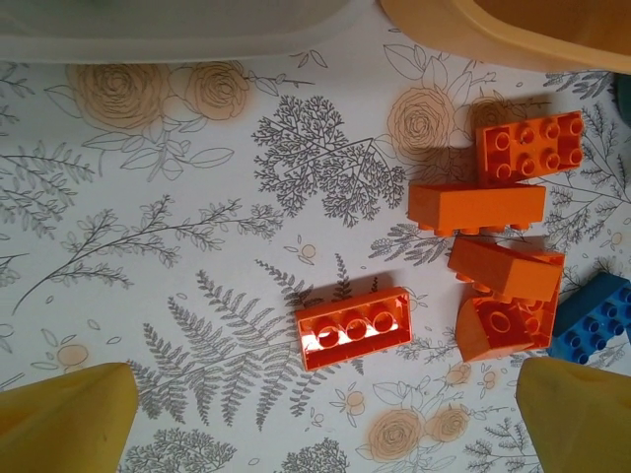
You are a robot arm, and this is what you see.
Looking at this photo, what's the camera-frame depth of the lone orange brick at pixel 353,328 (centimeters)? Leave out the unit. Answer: 21.5
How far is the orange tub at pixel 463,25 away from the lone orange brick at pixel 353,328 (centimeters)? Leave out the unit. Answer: 15.3
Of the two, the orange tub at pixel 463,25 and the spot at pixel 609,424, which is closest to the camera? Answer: spot at pixel 609,424
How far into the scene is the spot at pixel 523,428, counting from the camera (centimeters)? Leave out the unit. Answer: 28.1
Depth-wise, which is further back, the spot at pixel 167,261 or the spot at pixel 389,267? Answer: spot at pixel 389,267
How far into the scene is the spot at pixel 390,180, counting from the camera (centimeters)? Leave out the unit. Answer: 20.9
